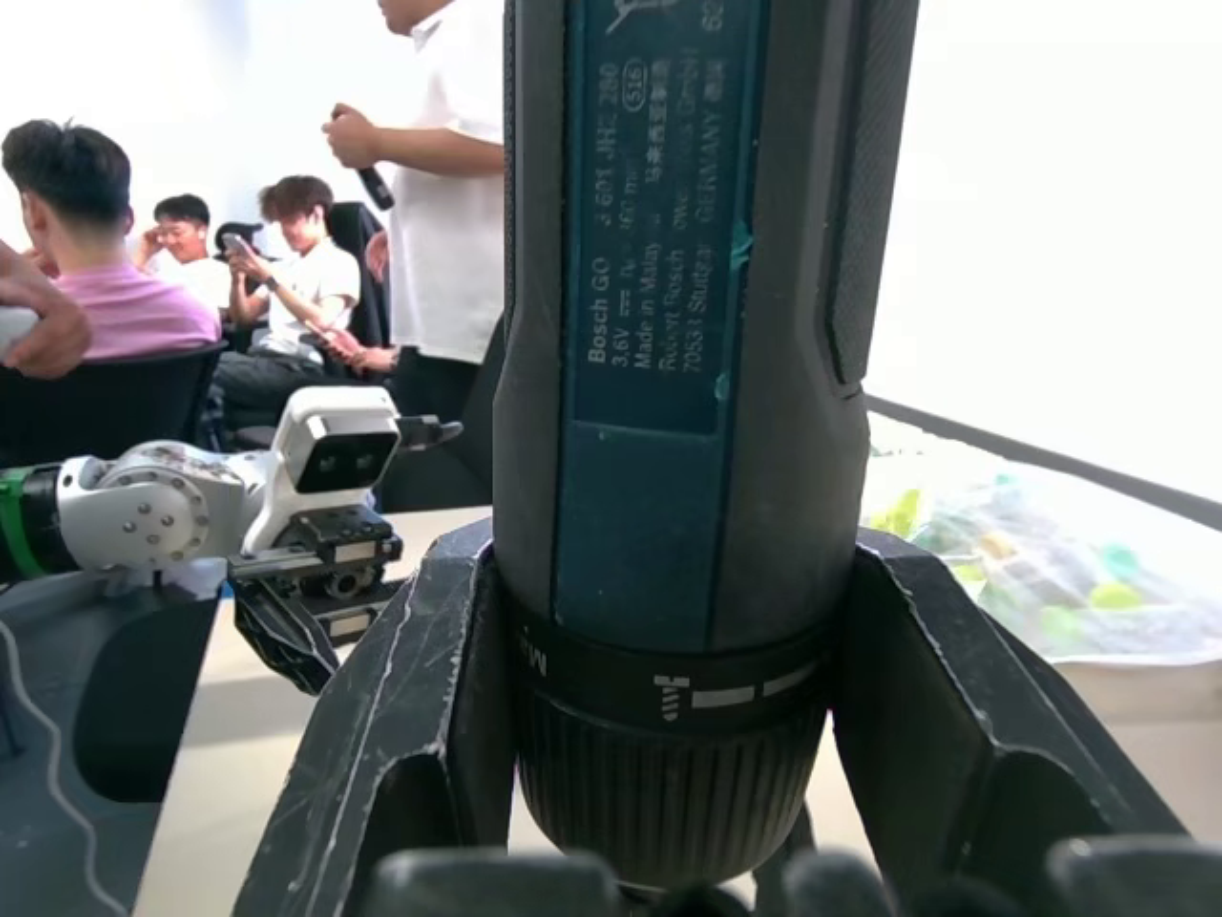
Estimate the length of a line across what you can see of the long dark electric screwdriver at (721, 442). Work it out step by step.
Real size ~ 3.5 cm
Edge pixels: (494, 435), (866, 447)
Size in pixels = sqrt((866 - 494)**2 + (447 - 435)**2) = 372 px
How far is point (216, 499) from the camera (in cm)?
36.2
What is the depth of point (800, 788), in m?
0.088
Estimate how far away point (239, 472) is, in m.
0.373
